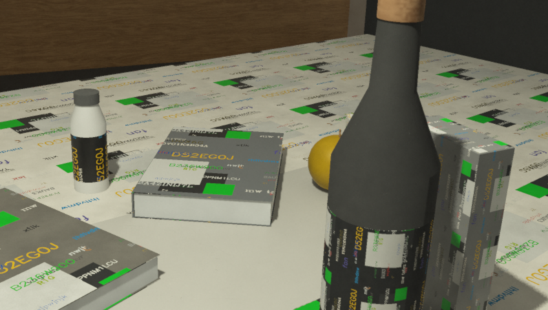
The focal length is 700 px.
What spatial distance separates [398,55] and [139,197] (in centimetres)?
43.2

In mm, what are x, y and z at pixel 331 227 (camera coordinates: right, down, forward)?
(40, 50, 486)

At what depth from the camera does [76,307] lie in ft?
1.946

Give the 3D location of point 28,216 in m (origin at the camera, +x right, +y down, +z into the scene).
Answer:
(-0.257, 0.064, 0.730)

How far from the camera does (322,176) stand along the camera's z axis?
86.0 centimetres

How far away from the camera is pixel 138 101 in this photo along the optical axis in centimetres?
121.9

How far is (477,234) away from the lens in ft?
1.779

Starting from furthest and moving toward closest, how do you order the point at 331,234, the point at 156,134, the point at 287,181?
the point at 156,134
the point at 287,181
the point at 331,234

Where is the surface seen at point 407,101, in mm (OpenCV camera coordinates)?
(87, -35, 452)

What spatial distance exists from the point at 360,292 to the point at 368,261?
0.98 inches

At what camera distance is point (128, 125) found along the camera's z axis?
3.601 ft

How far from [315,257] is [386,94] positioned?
314 millimetres

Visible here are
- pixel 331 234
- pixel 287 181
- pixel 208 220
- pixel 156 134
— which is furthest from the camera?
pixel 156 134

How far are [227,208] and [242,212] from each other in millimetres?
17

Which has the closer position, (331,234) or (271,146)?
(331,234)

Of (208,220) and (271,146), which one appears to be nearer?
(208,220)

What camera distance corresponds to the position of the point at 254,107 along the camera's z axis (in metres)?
1.214

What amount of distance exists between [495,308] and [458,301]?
0.112 m

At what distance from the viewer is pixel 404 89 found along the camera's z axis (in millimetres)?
450

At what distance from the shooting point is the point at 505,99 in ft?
4.355

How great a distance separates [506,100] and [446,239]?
2.746ft

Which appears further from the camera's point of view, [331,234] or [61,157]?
[61,157]

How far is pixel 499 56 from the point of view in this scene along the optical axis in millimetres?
1604
